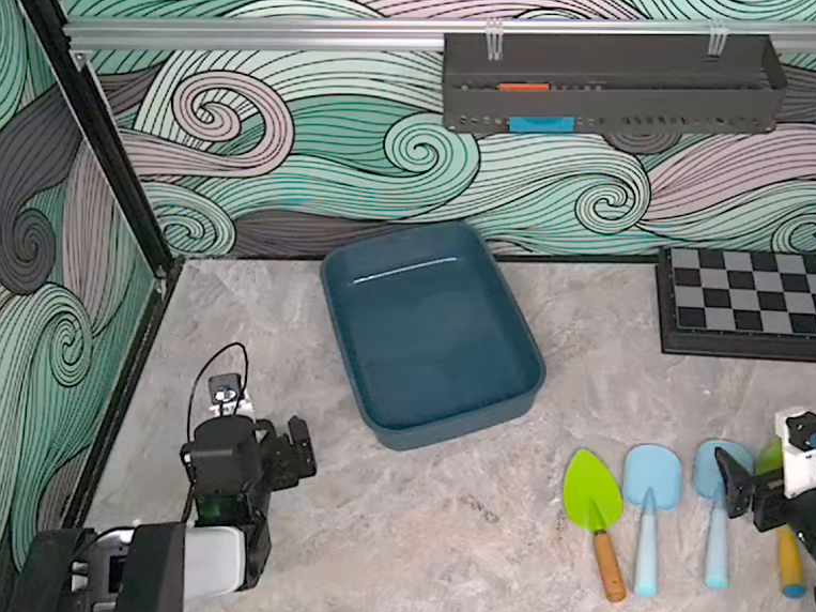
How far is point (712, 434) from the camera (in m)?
1.03
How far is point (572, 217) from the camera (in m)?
1.23
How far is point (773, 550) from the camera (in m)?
0.92
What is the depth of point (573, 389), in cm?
108.5
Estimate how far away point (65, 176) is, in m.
1.02
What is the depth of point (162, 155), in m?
1.14
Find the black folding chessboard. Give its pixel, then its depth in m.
(769, 305), 1.125 m
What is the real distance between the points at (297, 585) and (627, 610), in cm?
37.8
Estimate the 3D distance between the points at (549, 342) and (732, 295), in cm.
27.7
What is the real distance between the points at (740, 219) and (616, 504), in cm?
52.8
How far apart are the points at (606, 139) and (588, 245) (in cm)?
19.2
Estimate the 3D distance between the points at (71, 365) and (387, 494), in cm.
45.8
